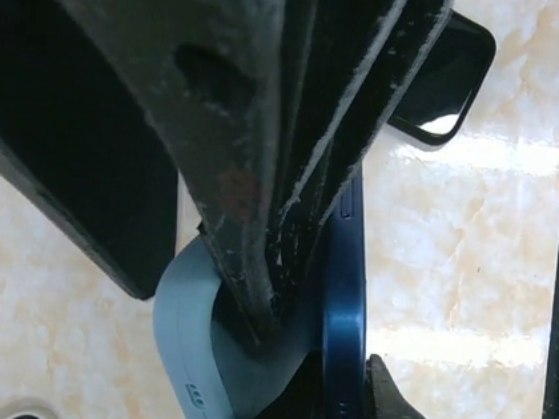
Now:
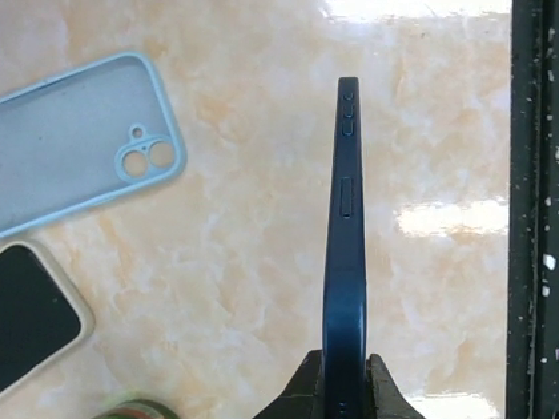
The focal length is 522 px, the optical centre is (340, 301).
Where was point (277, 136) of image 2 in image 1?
hidden
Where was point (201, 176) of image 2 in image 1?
hidden
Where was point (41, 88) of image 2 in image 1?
hidden
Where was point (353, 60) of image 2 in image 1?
[412, 281]
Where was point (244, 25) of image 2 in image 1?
hidden
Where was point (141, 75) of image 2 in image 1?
hidden
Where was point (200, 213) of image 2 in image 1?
hidden
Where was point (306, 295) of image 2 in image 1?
out of view
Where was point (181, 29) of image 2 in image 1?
hidden
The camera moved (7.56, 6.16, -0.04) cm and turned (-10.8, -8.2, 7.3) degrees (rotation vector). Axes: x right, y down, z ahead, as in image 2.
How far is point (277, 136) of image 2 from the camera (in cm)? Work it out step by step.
Same point in image 1: hidden, so can't triangulate
Depth by eye ≈ 31.3 cm
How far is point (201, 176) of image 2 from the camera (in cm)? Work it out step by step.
Same point in image 1: hidden, so can't triangulate
Depth by eye ≈ 32.0 cm
